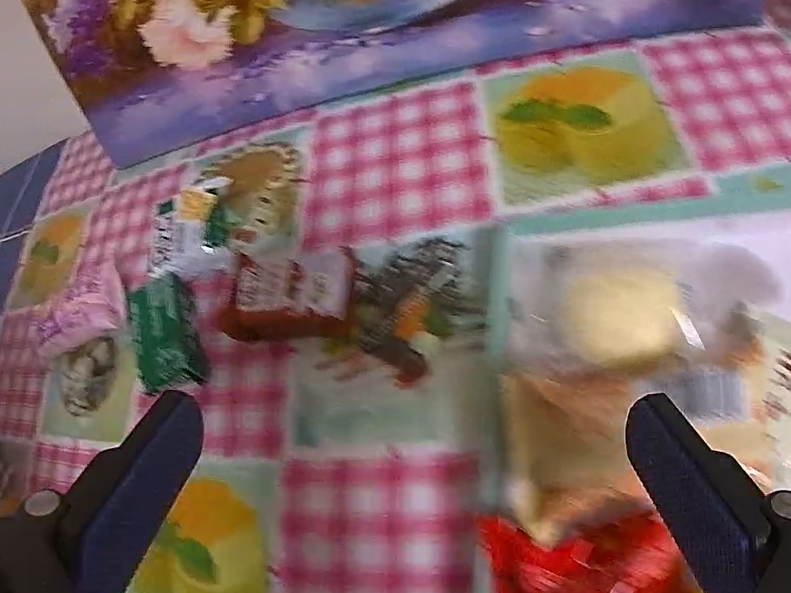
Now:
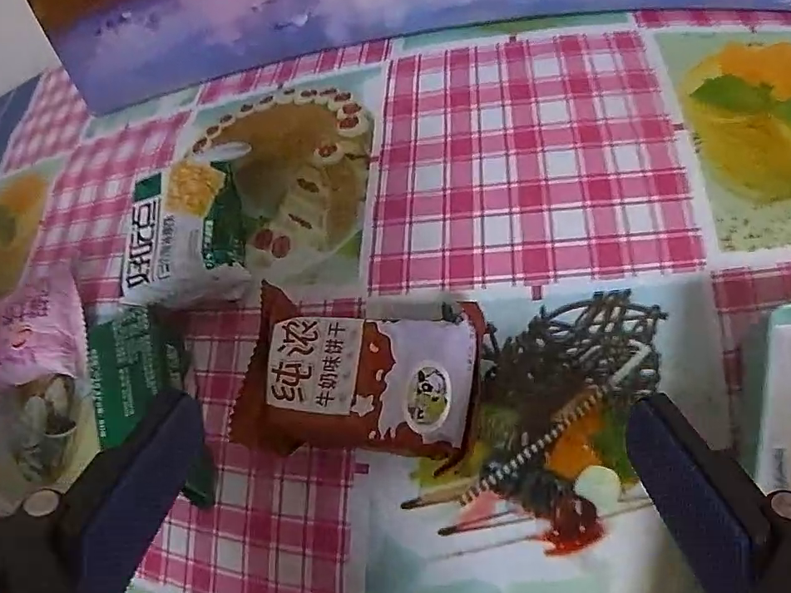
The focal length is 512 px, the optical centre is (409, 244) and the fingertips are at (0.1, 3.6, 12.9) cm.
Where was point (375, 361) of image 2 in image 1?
[294, 278]
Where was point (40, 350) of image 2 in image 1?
[94, 314]
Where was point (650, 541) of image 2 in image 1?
[456, 374]
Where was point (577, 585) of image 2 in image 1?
[414, 405]
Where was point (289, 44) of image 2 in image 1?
[252, 113]
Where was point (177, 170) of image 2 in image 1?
[184, 195]
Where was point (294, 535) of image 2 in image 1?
[253, 398]
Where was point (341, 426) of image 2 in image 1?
[278, 317]
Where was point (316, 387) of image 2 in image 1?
[264, 297]
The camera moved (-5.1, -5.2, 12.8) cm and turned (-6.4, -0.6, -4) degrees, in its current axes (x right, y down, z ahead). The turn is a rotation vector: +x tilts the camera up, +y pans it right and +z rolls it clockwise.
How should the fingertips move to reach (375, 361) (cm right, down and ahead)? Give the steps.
In image 1: (294, 278)
Lens distortion: small
With the camera's turn undone = (294, 278) rotated by (6.4, 0.6, 4) degrees = (300, 213)
Parallax in y = 213 - 361 = -148 px
Pixels from centre = 213 - 244 = -31 px
Depth = (focal length * move down - pixels from centre * move ahead) / parallax = (512 * (-5.2) - (-31) * 12.8) / (-148) = (-2662.4 - (-396.8)) / (-148) = -2265.6 / (-148) = 15.3 cm
Right of the camera = (x - centre x) * depth / focal length = (375 - 409) * 15.3 / 512 = -1.0 cm
Down from the camera = (y - centre y) * depth / focal length = (361 - 244) * 15.3 / 512 = 3.5 cm
Offset = (right, down, depth) - fingertips = (-1.0, 3.5, 15.3) - (0.1, 3.6, 12.9) = (-1.1, -0.1, 2.4) cm
Would the fingertips close on that exact spot? no
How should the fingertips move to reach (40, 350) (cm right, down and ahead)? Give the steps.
In image 1: (94, 314)
Lens distortion: too large to triangulate
Estimated depth ~ 19.3 cm
Right of the camera ~ -17.5 cm
Down from the camera ~ 5.0 cm
Offset = (right, down, depth) - fingertips = (-17.5, 5.0, 19.3) - (0.1, 3.6, 12.9) = (-17.6, 1.4, 6.4) cm
Would the fingertips close on that exact spot? no
